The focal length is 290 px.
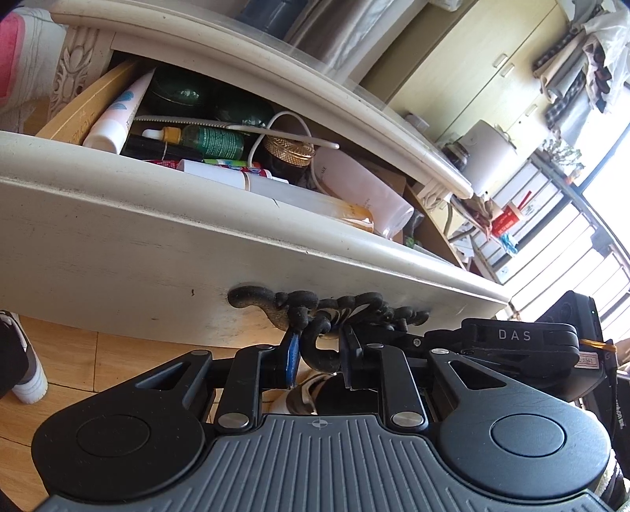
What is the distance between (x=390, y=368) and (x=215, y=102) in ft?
0.935

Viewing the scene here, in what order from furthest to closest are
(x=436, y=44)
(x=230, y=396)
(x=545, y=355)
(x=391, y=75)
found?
1. (x=391, y=75)
2. (x=436, y=44)
3. (x=545, y=355)
4. (x=230, y=396)

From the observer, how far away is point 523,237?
1.680 m

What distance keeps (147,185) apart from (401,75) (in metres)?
1.186

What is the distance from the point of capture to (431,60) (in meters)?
0.869

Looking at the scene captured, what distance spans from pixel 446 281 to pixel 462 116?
1.258 metres

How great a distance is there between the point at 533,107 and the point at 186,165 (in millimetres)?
1661

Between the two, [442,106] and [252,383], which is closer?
[252,383]

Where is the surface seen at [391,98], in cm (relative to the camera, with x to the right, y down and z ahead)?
(26.8, -64.0, 99.5)

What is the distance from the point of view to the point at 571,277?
1351 mm

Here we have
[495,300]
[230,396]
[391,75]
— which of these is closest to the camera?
[230,396]

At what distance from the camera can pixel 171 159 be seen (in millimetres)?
196

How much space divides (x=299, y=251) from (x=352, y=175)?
0.661 feet

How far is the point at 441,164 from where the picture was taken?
35.0 centimetres

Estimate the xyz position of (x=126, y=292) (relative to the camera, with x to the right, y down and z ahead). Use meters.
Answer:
(-0.083, 0.012, 0.107)

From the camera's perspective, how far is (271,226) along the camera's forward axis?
4.20 inches

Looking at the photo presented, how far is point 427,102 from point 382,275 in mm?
1167

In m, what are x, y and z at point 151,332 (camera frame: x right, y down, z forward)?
(-0.090, 0.036, 0.135)

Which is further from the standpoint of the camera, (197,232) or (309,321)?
(309,321)

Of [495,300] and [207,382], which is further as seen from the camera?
[495,300]

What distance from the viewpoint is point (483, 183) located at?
96.9cm

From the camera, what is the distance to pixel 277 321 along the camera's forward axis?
0.146 meters

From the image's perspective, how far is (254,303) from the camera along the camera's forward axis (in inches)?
5.11
